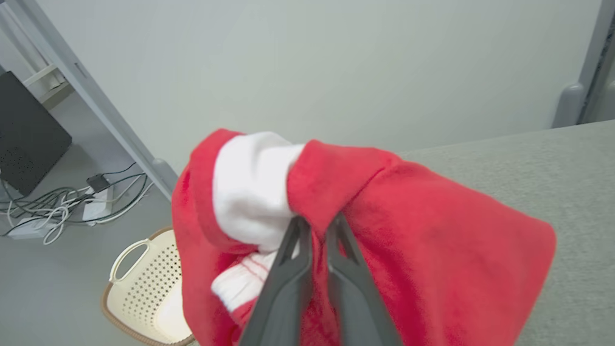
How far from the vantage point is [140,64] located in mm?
621

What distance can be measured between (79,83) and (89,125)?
1576 millimetres

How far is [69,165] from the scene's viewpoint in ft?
5.251

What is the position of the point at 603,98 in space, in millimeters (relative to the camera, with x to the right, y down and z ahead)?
(570, -146, 533)

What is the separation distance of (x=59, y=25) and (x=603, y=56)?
1.007m

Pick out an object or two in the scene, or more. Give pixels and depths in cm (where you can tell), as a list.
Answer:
- cream perforated basket [146,294]: 66.9 cm
- garment [423,258]

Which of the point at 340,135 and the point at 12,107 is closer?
the point at 340,135

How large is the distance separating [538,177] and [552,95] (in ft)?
1.421

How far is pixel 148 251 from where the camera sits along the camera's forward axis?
0.704 metres

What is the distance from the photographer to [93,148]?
166.0 cm

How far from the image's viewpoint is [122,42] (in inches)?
23.44

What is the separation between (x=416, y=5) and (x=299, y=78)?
240mm

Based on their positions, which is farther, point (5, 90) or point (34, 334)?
point (5, 90)

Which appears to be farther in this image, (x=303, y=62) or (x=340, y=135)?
(x=340, y=135)

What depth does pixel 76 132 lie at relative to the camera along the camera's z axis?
1931 mm

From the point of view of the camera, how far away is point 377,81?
23.21 inches

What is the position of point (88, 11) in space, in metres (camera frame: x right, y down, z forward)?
(-0.394, -0.290, 0.563)

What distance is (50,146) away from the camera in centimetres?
164.4
